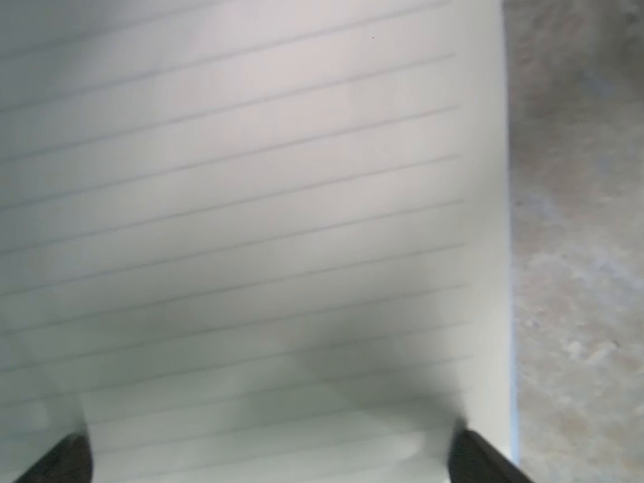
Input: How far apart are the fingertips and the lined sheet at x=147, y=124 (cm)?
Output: Approx. 7.8 cm.
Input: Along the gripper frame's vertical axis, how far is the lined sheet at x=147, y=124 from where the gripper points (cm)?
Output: 7.1 cm up.
